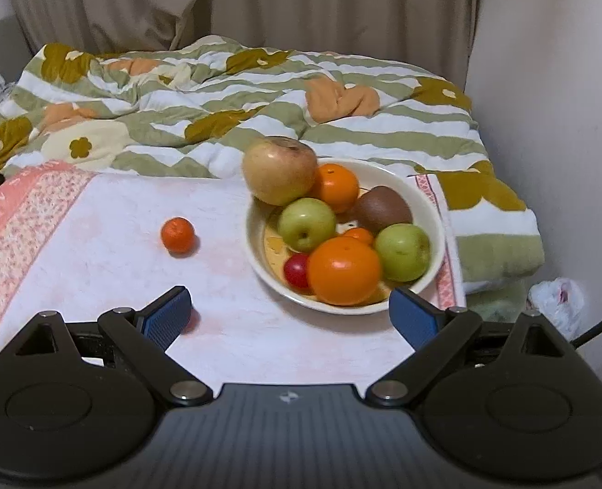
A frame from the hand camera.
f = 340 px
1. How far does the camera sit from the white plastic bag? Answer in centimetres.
58.8 cm.
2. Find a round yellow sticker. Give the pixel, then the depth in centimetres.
Not found.
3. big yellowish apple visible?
Yes.
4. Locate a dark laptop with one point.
Not in this picture.
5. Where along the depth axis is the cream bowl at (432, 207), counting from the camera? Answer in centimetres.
34.8 cm.
